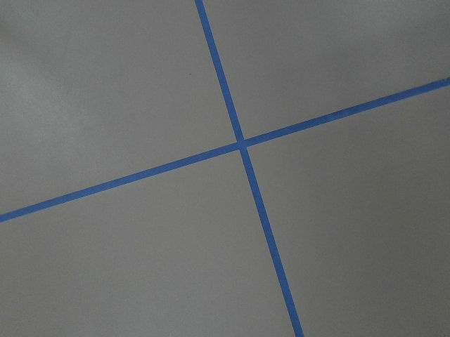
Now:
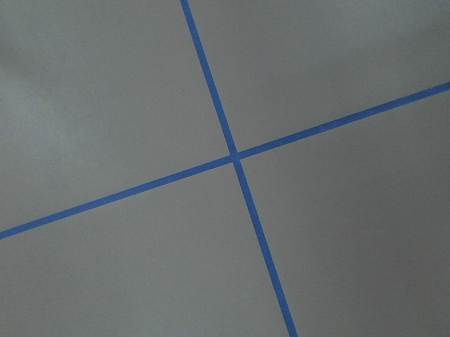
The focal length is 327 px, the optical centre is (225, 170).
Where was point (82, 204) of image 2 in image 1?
[84, 189]
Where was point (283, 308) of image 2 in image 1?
[287, 299]
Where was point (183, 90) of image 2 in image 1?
[190, 75]
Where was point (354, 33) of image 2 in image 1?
[368, 19]
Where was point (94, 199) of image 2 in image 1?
[97, 184]
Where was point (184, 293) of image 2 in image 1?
[187, 281]
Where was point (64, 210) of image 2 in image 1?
[66, 194]
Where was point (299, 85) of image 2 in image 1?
[310, 72]
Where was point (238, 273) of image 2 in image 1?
[242, 262]
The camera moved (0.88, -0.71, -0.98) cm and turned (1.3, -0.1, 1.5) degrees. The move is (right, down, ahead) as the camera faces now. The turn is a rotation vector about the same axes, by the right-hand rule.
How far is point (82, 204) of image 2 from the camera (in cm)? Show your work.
In image 1: (84, 189)
Lens distortion: small
Without the rotation = (84, 189) rotated by (-1.3, 0.1, -1.5) degrees = (85, 200)
Parallax in y = 200 - 204 = -4 px, too small to triangulate
Depth ≈ 45.4 cm
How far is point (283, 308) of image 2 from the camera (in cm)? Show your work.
In image 1: (287, 299)
Lens distortion: small
Without the rotation = (287, 299) rotated by (-1.3, 0.1, -1.5) degrees = (292, 306)
Parallax in x = 292 - 283 = 9 px, too small to triangulate
Depth ≈ 41.2 cm
